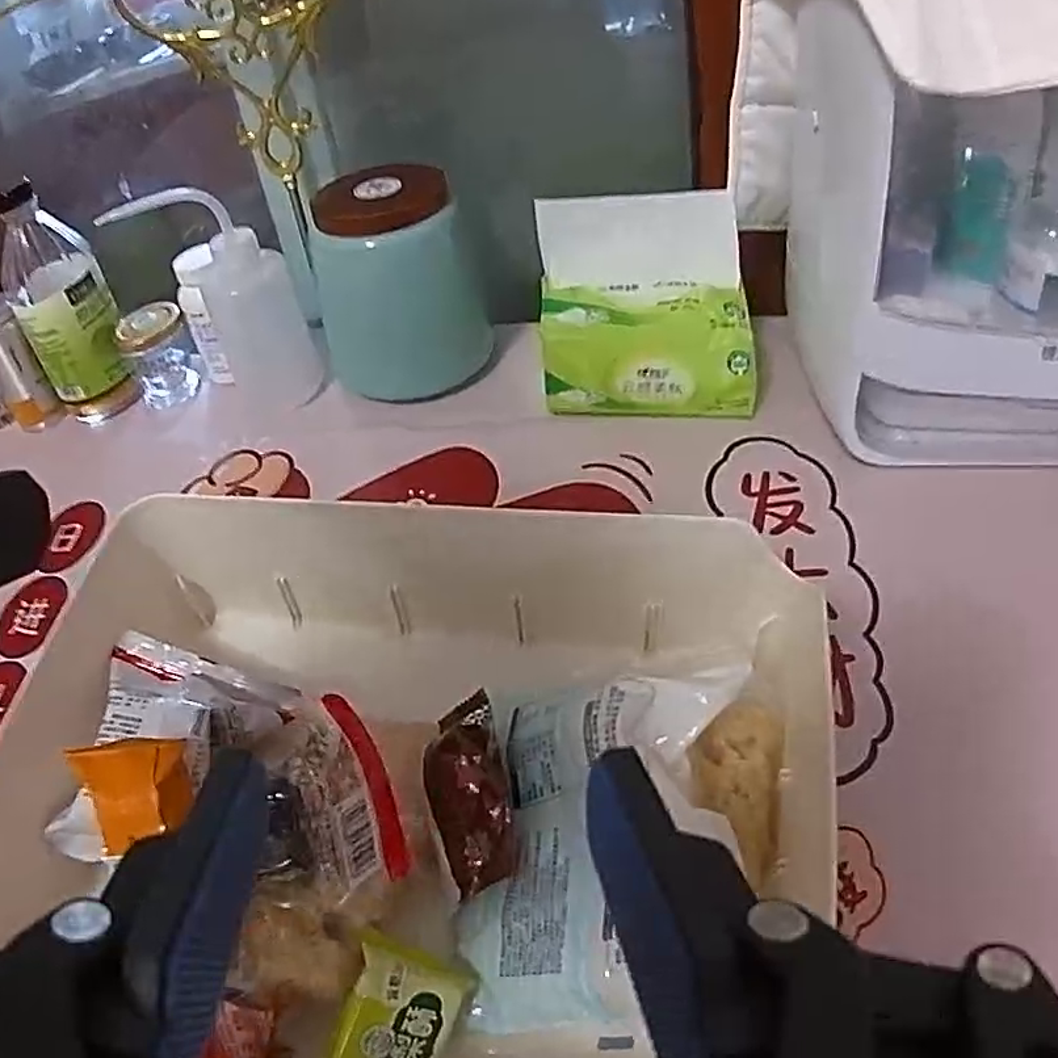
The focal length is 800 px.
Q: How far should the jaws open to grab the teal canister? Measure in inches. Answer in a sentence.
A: The teal canister has a width of 3.8 inches.
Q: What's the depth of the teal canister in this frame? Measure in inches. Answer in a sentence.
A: In this image, the depth of the teal canister is roughly 18.9 inches.
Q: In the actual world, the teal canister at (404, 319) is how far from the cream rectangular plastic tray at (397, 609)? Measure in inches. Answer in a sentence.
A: The vector from the teal canister at (404, 319) to the cream rectangular plastic tray at (397, 609) has a length of 7.7 inches.
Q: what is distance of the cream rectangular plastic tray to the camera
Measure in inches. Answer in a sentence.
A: The range from the camera to the cream rectangular plastic tray is 15.2 inches.
